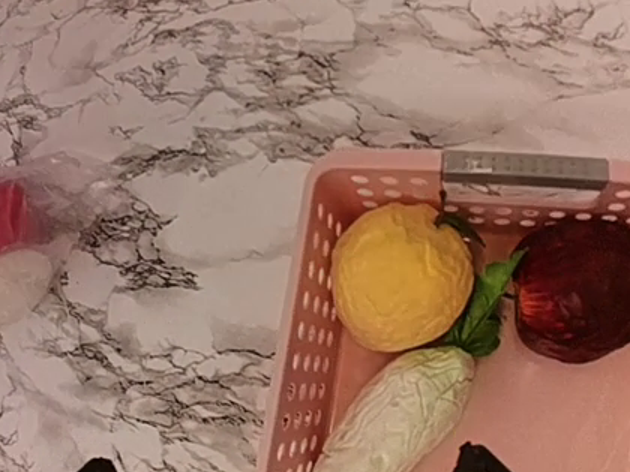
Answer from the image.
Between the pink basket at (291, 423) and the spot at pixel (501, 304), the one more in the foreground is the pink basket at (291, 423).
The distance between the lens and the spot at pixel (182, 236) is 35.8 centimeters.
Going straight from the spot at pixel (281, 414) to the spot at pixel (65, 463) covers 22.3 centimeters.
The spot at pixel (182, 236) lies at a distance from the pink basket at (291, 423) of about 17.2 centimeters.
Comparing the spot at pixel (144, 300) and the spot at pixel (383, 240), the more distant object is the spot at pixel (144, 300).
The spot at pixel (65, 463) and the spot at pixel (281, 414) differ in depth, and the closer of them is the spot at pixel (281, 414).
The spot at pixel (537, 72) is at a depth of 31.8 centimeters.
